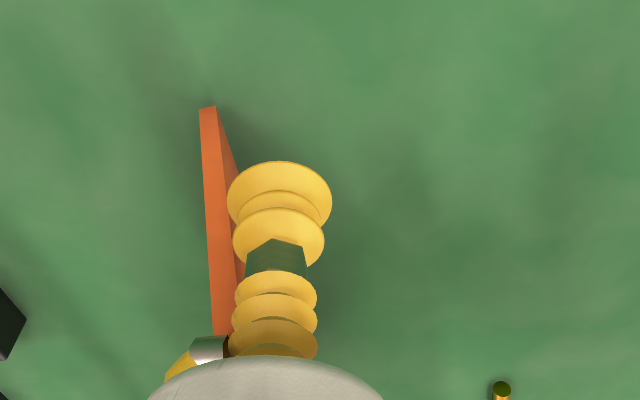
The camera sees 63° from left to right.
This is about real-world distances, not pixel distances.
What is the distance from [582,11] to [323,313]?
0.17 meters

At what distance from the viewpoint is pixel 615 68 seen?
18.0 cm

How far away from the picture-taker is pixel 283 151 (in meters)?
0.20

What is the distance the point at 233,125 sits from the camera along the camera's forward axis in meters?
0.19

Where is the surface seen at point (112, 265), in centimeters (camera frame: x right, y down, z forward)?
(-9.5, 3.0, 24.0)

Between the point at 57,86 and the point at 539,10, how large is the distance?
0.16m

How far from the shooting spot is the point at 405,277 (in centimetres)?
24.8

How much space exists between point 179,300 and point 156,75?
12.1cm

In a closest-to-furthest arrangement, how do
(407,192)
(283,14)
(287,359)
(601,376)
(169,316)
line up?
(287,359) → (283,14) → (407,192) → (169,316) → (601,376)

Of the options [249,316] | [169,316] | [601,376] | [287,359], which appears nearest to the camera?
[287,359]

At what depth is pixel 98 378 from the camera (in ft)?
0.99

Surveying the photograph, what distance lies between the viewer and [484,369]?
11.83 inches

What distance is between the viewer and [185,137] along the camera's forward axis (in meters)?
0.20

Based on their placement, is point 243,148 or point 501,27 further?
point 243,148

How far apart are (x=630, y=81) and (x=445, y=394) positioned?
212 millimetres

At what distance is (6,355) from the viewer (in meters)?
0.25

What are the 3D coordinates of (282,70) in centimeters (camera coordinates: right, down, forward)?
(-1.3, -4.4, 17.9)

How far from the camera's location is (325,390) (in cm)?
6.8

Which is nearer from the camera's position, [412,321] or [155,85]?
[155,85]

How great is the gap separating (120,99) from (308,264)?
0.354ft

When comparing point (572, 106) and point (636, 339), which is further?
point (636, 339)

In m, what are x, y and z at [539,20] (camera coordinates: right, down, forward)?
(0.071, -0.058, 0.168)

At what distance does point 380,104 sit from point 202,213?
8.8 cm
